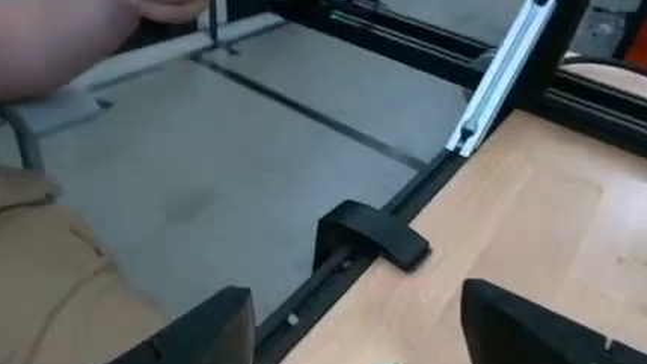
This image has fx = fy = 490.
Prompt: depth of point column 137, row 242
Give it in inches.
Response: Around 50.7 in.

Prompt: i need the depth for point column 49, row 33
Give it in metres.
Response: 0.471 m, roughly.

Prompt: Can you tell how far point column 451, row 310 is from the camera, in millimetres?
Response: I'd estimate 246 mm.

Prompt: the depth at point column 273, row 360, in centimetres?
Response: Point column 273, row 360 sits about 21.2 cm away.

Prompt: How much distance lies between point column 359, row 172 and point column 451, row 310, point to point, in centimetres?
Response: About 142.1 cm apart.

